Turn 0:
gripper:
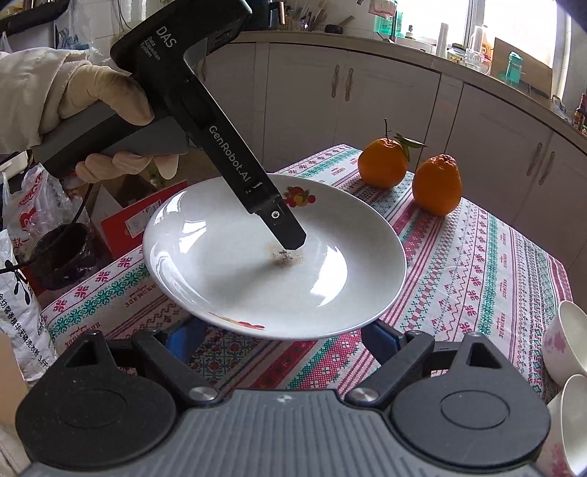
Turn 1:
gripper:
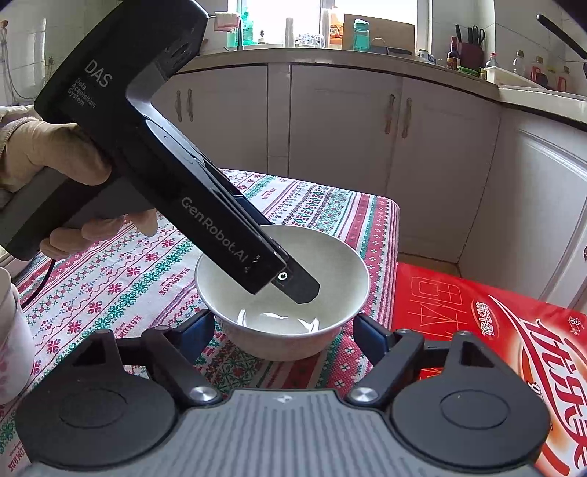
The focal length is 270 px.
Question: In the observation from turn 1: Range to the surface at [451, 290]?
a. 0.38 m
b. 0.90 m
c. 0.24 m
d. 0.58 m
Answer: c

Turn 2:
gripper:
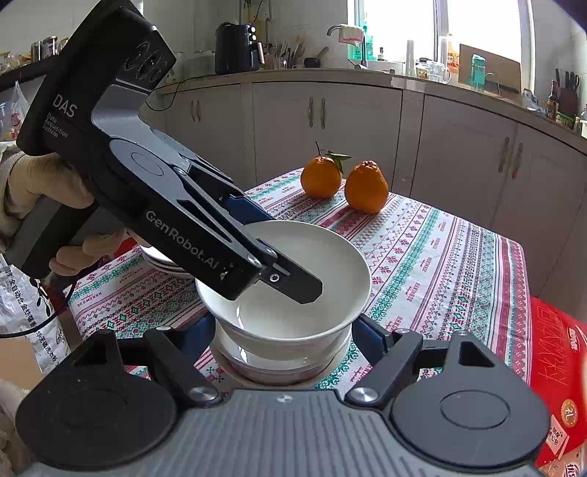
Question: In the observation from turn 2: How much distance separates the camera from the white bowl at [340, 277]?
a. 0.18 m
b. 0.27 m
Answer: a

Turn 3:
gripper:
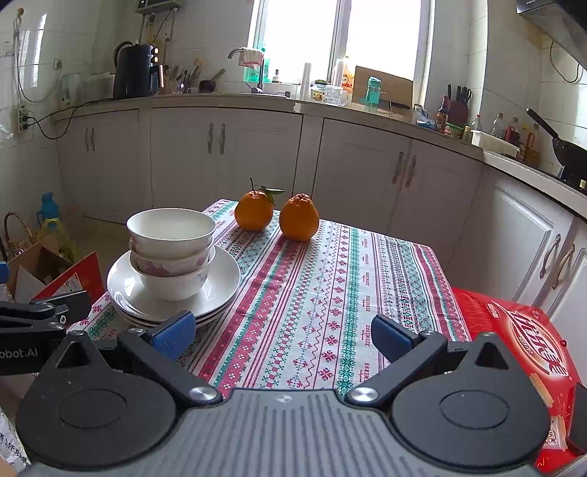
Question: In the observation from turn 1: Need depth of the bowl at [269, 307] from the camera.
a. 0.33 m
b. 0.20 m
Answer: b

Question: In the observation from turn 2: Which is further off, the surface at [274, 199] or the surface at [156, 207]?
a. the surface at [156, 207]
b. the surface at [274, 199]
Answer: b

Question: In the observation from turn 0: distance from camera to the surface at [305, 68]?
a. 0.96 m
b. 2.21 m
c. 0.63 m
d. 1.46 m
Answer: a

